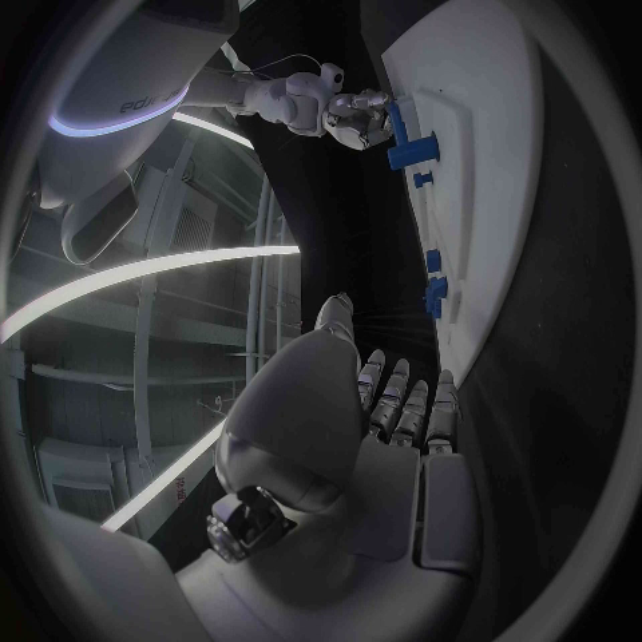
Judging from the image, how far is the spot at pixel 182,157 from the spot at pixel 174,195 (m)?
0.509m
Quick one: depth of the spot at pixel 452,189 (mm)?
79mm
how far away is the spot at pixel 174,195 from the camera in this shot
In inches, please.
68.6in
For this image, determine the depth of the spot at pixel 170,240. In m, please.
1.791m
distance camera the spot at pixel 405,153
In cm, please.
9.4cm
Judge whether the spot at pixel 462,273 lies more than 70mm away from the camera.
Yes
